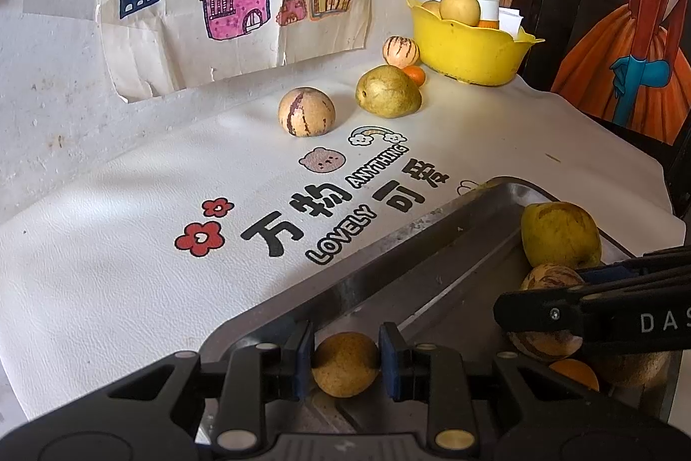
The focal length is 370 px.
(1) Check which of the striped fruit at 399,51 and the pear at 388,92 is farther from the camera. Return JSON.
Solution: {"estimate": "striped fruit"}
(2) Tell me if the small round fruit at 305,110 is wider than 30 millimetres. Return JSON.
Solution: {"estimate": true}
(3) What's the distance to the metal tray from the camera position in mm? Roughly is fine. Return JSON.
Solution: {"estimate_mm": 217}
